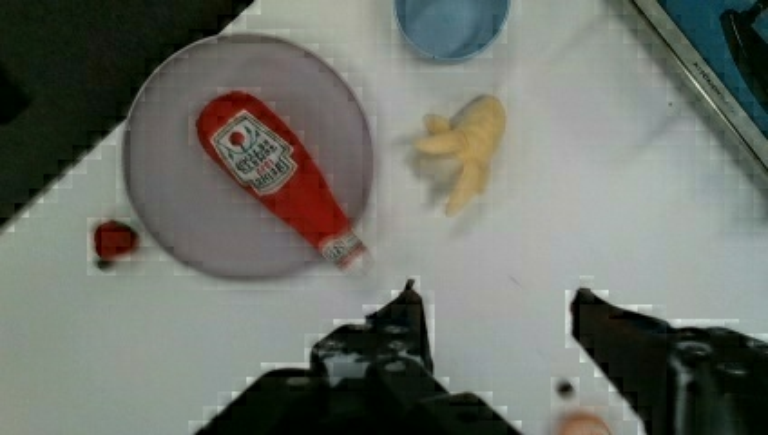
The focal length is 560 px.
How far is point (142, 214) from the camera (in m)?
0.544
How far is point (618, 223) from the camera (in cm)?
55.9
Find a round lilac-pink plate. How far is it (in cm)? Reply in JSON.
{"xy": [171, 218], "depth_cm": 54.8}
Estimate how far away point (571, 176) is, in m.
0.558
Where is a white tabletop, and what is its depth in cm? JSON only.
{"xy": [544, 227], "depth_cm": 55.8}
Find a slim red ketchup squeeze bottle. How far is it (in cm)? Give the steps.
Location: (276, 176)
Endpoints: (210, 102), (366, 259)
Size in pixels = √((366 − 210)² + (259 − 102)²) = 221 px
True size ≈ 20.6 cm
Depth = focal length × true size ÷ size in pixels = 560 × 20.6 ÷ 221 = 52.2 cm
